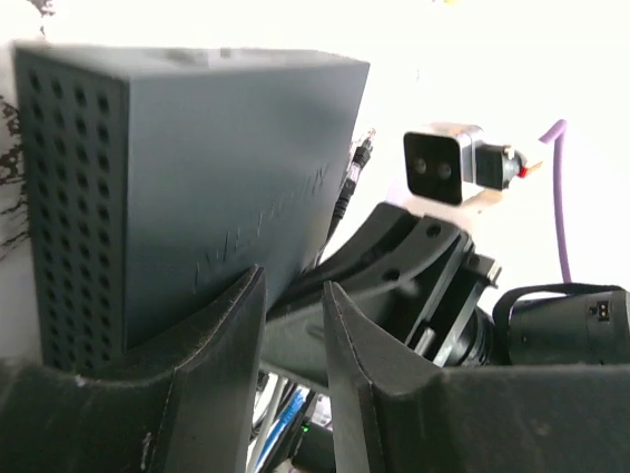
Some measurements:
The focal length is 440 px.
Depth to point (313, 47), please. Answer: Roughly 19.9 centimeters
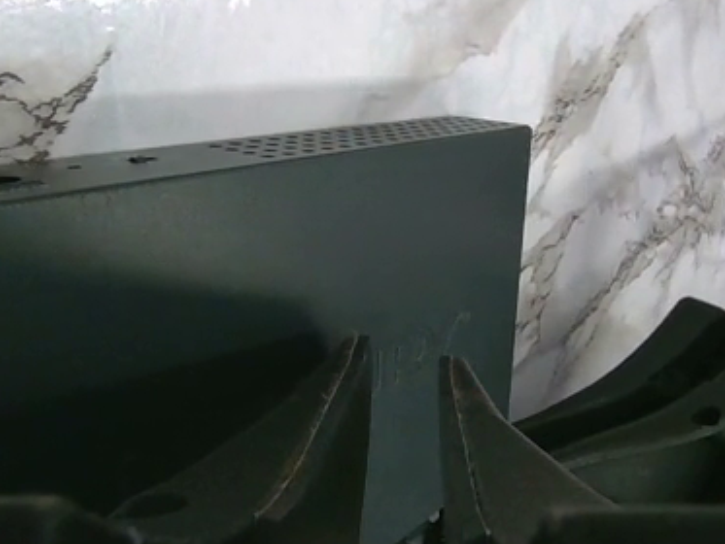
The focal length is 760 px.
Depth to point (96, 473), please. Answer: Roughly 12.0 centimeters
